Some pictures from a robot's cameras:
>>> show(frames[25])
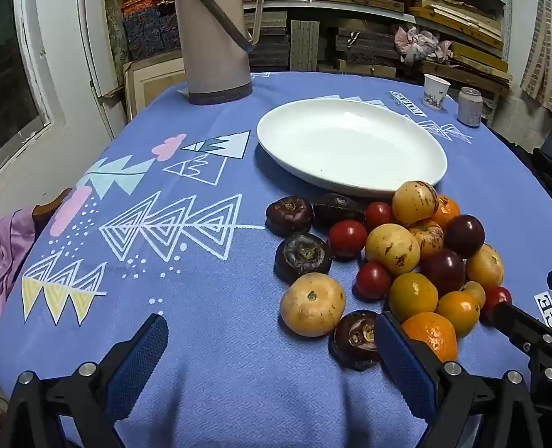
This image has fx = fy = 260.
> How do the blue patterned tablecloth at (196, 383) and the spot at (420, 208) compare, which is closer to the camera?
Closer: the blue patterned tablecloth at (196, 383)
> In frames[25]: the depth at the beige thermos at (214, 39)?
It's roughly 0.419 metres from the lens.
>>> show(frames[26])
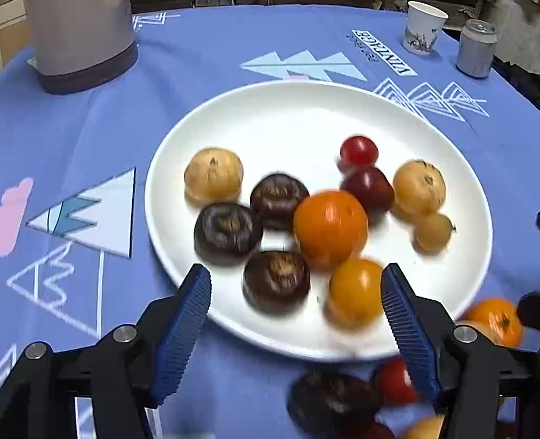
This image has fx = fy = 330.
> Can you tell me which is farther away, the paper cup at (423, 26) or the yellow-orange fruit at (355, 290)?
I think the paper cup.
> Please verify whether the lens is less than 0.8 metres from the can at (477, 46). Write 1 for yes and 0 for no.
1
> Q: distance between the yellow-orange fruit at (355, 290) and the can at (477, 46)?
About 0.475 metres.
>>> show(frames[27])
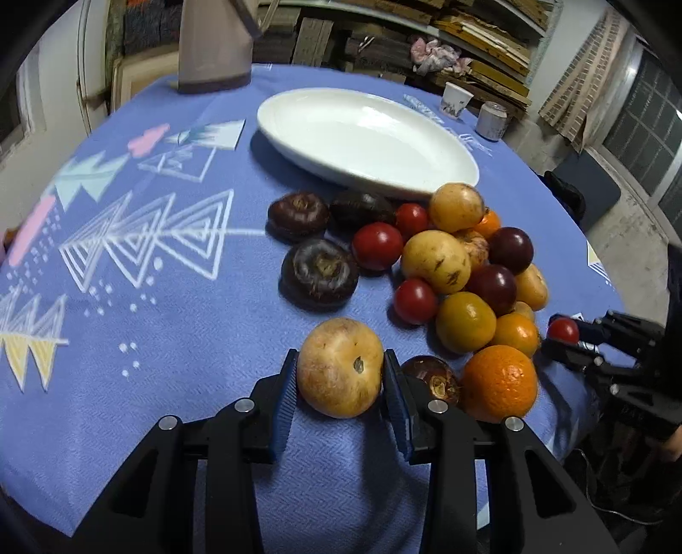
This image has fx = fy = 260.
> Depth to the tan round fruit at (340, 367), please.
The camera is 0.098 metres from the tan round fruit at (340, 367).
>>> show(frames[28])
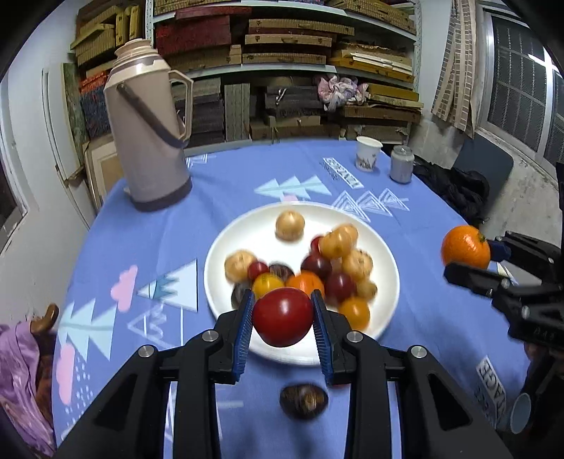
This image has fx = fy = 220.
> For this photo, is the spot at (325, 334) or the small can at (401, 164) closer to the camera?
The spot at (325, 334) is closer.
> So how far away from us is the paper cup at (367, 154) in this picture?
0.513 metres or so.
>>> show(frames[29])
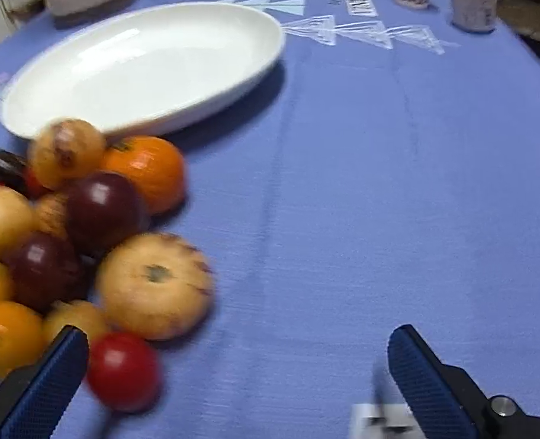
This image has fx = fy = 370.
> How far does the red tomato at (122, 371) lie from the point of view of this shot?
Its depth is about 0.110 metres.
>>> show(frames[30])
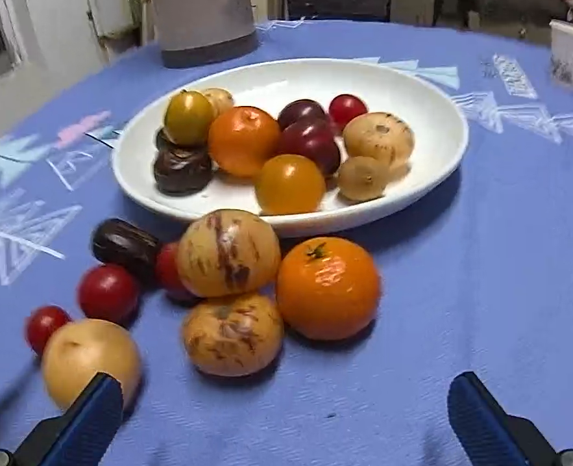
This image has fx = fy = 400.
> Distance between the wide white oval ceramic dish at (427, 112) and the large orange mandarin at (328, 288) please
About 0.210 metres.
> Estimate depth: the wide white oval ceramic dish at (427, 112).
About 0.297 metres from the camera.
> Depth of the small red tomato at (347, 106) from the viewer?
Estimated at 0.288 metres.
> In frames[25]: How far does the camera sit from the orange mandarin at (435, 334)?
Looks like 0.117 metres.
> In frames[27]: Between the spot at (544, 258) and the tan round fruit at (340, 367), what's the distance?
0.298 metres
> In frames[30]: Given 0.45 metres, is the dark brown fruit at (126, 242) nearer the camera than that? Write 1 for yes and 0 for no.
1
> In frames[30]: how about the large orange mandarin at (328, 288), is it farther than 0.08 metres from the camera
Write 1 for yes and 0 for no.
1
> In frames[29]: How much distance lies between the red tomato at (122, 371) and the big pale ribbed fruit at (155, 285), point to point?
Close to 0.035 metres.
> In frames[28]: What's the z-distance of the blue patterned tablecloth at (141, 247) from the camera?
Somewhere near 0.339 metres.
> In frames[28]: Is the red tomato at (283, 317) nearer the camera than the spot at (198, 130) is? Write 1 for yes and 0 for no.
1
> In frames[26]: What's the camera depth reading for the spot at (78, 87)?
It's roughly 0.352 metres from the lens.
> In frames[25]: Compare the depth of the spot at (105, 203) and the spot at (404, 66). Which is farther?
Looks like the spot at (404, 66).
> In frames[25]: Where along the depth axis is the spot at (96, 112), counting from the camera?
Maybe 1.130 metres.
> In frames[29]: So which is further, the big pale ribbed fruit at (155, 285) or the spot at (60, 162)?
Looks like the spot at (60, 162).
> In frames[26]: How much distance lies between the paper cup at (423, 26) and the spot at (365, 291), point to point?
0.482 metres or so.
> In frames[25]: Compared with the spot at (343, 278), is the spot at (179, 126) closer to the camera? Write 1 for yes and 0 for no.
0
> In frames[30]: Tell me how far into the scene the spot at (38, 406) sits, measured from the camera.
Approximately 0.152 metres.
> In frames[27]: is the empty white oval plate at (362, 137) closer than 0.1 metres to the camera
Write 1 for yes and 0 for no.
0
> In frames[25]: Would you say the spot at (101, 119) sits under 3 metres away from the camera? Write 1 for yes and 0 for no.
1
